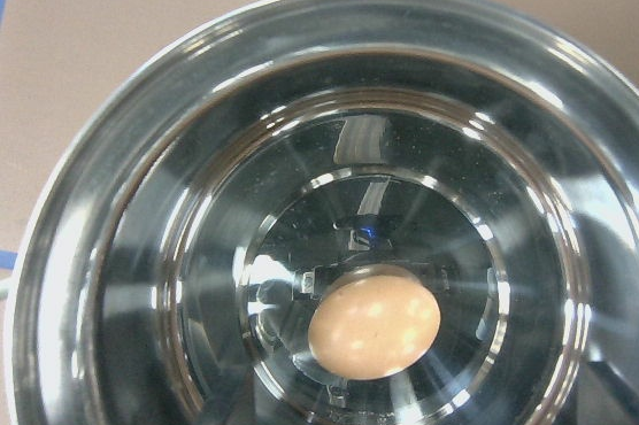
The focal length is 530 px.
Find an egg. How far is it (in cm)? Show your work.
Pixel: (372, 322)
Opposite edges: (309, 349), (438, 306)
Apparent span = sqrt((438 - 309)**2 + (349 - 306)**2) = 136 px
Actual span ~ 6.1 cm
Depth = focal length * actual span / apparent span = 530 * 6.1 / 136 = 23.8 cm
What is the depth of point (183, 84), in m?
0.182
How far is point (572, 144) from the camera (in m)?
0.203
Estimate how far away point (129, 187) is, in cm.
18.4
